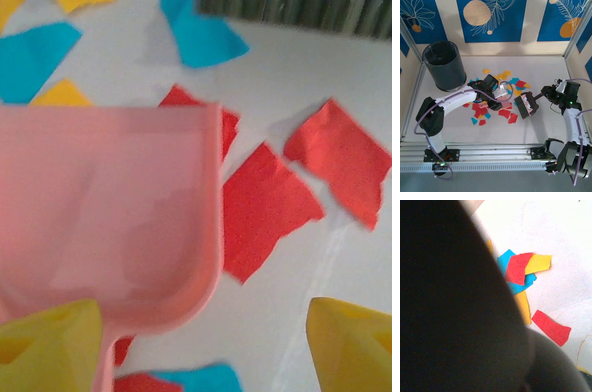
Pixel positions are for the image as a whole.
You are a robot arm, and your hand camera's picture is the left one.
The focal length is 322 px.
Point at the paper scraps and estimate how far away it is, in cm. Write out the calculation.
Pixel: (264, 208)
Edges: (227, 181), (277, 241)
Span in pixels = √((277 - 227)² + (241 - 181)²) = 78 px
Real span ≈ 4.7 cm
Distance = focal length × real span / span in pixels = 322 × 4.7 / 78 = 19.4 cm
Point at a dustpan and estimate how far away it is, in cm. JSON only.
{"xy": [92, 212], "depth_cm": 18.9}
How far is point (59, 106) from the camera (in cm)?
19.0
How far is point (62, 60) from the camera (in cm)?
19.3
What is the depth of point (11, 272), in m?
0.185
